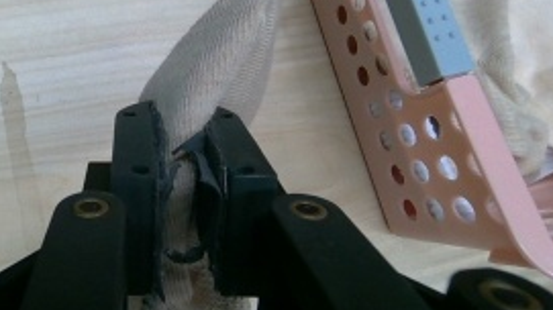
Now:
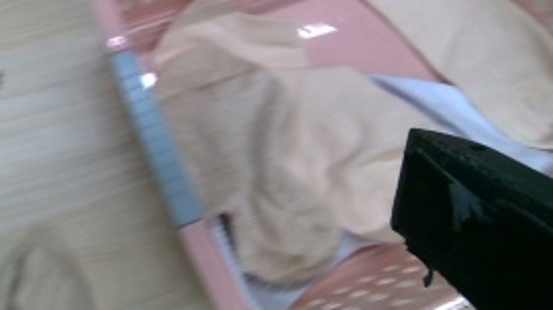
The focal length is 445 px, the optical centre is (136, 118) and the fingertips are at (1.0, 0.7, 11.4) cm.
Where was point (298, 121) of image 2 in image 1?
[509, 15]
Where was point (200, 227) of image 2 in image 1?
[473, 80]
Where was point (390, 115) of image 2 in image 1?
out of view
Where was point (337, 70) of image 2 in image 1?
out of view
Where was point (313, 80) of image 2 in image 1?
out of view
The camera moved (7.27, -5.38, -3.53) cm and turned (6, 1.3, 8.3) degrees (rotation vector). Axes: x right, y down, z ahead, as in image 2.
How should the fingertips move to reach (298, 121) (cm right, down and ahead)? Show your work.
Same point in image 1: (509, 15)
Lens distortion: small
Without the rotation = (509, 15) rotated by (-6, -1.3, -8.3) degrees = (469, 15)
Parallax in x = 469 − 298 = 171 px
Pixels from centre = 469 − 136 = 333 px
Depth = (focal length × move right − pixels from centre × move ahead) ÷ parallax = (445 × 7.27 − 333 × (-3.53)) ÷ 171 = (3235.15 − (-1175.49)) ÷ 171 = 4410.64 ÷ 171 = 25.8 cm
Right of the camera = (x − centre x) × depth ÷ focal length = (298 − 136) × 25.8 ÷ 445 = 9.4 cm
Down from the camera = (y − centre y) × depth ÷ focal length = (121 − 118) × 25.8 ÷ 445 = 0.2 cm
From the fingertips = (right, down, depth) − fingertips = (9.4, 0.2, 25.8) − (1.0, 0.7, 11.4) = (8.4, -0.5, 14.4) cm
Would the fingertips close on that exact spot? no
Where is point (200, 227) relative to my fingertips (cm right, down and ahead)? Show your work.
Same point in image 1: (473, 80)
Lens distortion: small
Without the rotation = (473, 80) rotated by (-6, -1.3, -8.3) degrees = (449, 80)
Parallax in x = 449 − 200 = 249 px
Pixels from centre = 449 − 136 = 313 px
Depth = (focal length × move right − pixels from centre × move ahead) ÷ parallax = (445 × 7.27 − 313 × (-3.53)) ÷ 249 = (3235.15 − (-1104.89)) ÷ 249 = 4340.04 ÷ 249 = 17.4 cm
Right of the camera = (x − centre x) × depth ÷ focal length = (200 − 136) × 17.4 ÷ 445 = 2.5 cm
Down from the camera = (y − centre y) × depth ÷ focal length = (227 − 118) × 17.4 ÷ 445 = 4.3 cm
From the fingertips = (right, down, depth) − fingertips = (2.5, 4.3, 17.4) − (1.0, 0.7, 11.4) = (1.5, 3.6, 6.0) cm
Would the fingertips close on that exact spot? no
